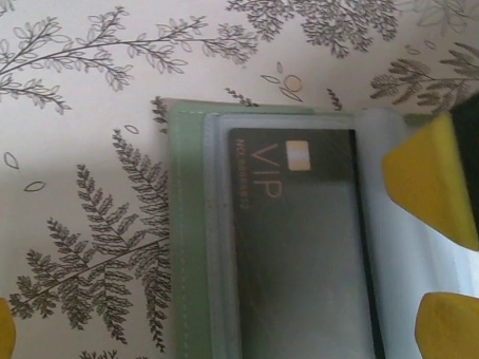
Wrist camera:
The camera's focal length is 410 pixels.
How much left-right adjustment before the fingers are lined up with the black card located at (x=300, y=247)? Measure in m. -> right 0.030m
Estimate how far the card holder located at (x=189, y=258) sits to the left or right of the gripper tips. Measure in m. -> left 0.009m
How far ahead, along the approach direction, is the card holder located at (x=189, y=258) from the gripper fingers? Measure in m. -> about 0.045m
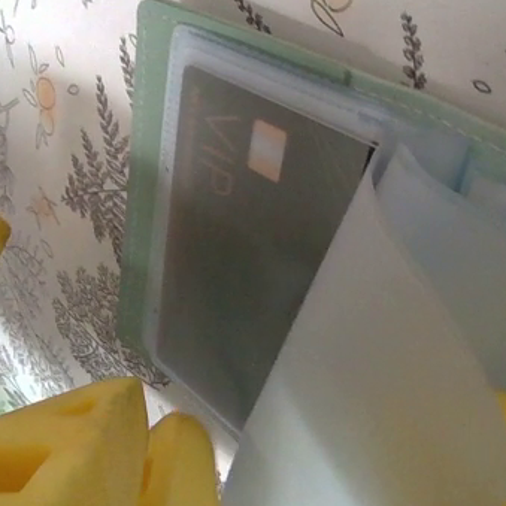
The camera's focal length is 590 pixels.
How much left-right adjustment before the fingers are lined up with the holder located at (x=136, y=194)? Measure in m. -> left 0.036m
How far ahead, along the approach direction, is the holder located at (x=136, y=194) from the gripper fingers? Measure in m. -> about 0.073m
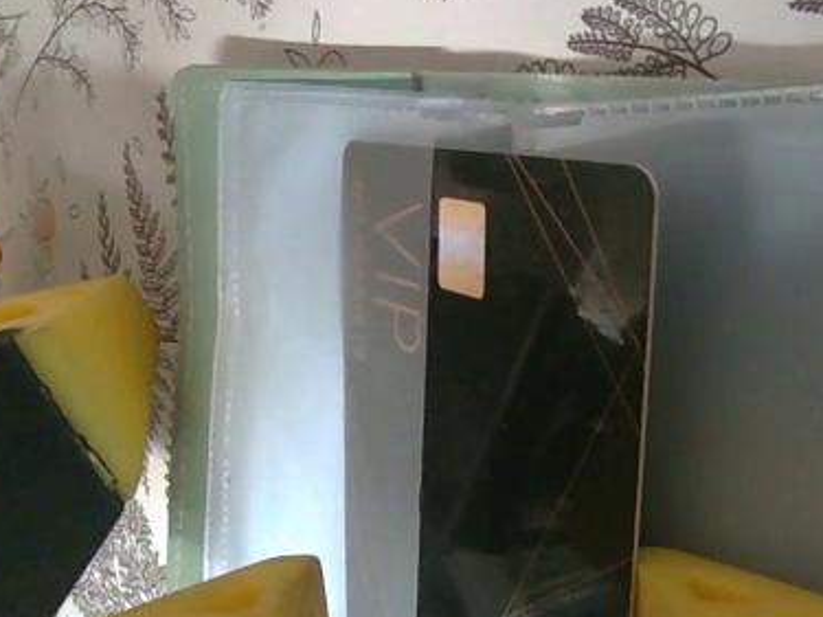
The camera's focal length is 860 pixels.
How much left-right adjustment before the fingers are lined up with the black credit card located at (x=514, y=464)? Measure in m. -> right 0.005m
How far ahead, along the approach direction, is the black credit card located at (x=514, y=464) from the gripper fingers? Measure in m. -> about 0.011m
